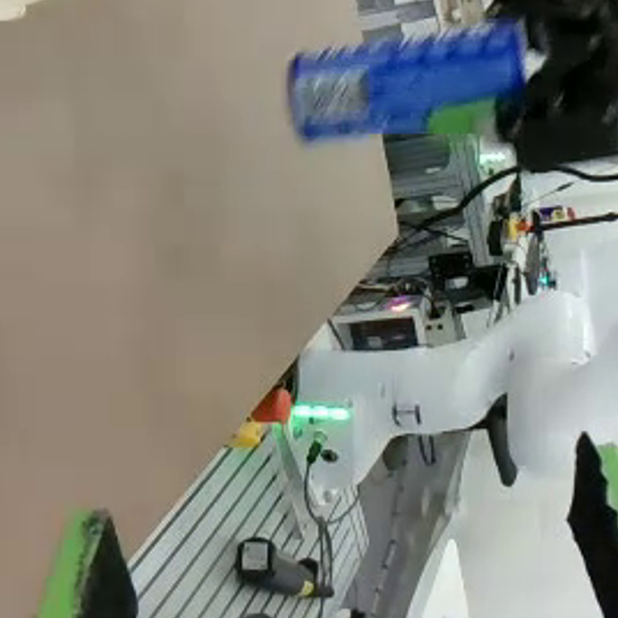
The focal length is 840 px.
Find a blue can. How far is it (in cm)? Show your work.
Pixel: (379, 84)
Opposite edges: (288, 104), (523, 67)
Size in pixels = sqrt((523 - 288)^2 + (104 - 67)^2) = 238 px
Physical size ≈ 13.3 cm
Distance = focal length * physical size / size in pixels = 840 * 13.3 / 238 = 46.9 cm
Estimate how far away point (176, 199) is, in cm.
63.3
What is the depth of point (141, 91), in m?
0.602
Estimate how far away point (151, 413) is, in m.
0.574
